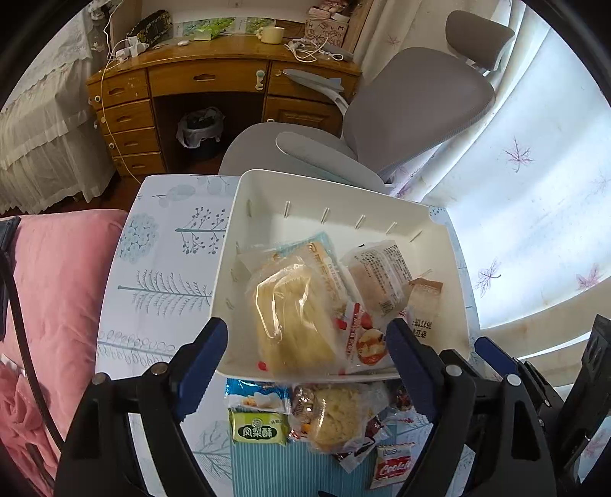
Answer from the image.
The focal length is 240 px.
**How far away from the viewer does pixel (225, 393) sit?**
9.4 inches

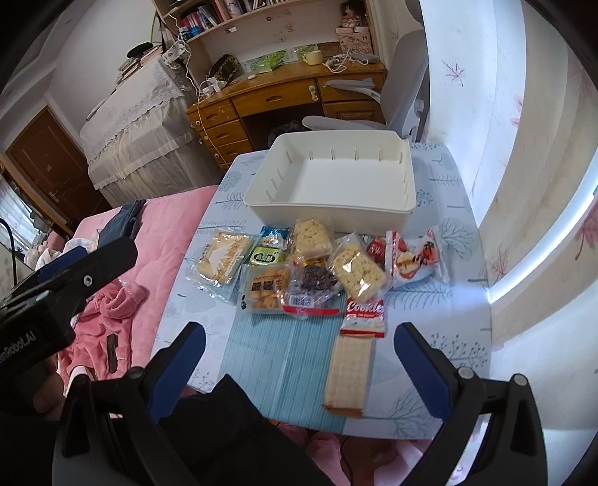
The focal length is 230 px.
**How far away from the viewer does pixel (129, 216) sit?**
33.8 inches

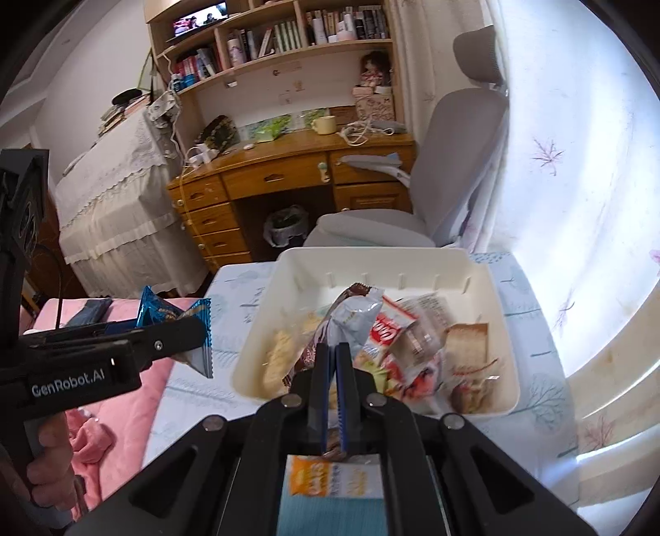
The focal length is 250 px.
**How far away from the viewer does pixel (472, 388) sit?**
8.8 inches

